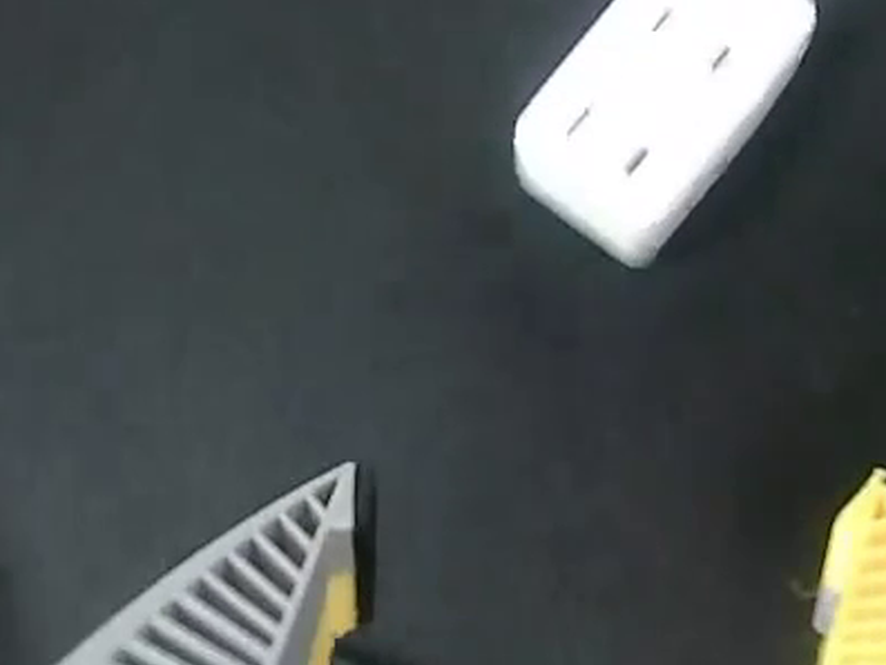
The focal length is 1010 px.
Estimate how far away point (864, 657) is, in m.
0.102
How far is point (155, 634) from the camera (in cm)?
9.8
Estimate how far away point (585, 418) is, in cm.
18.0
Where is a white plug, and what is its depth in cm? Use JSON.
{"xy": [643, 117], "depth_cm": 16.3}
